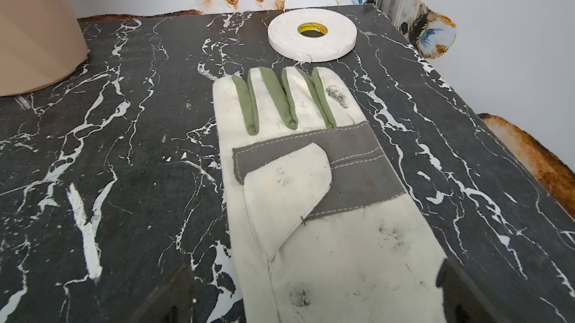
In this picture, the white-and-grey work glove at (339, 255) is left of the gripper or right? Right.
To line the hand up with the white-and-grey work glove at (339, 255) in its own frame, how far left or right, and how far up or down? Right: 0.5 in / down: 2.3 in.
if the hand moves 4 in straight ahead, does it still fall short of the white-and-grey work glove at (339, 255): No.
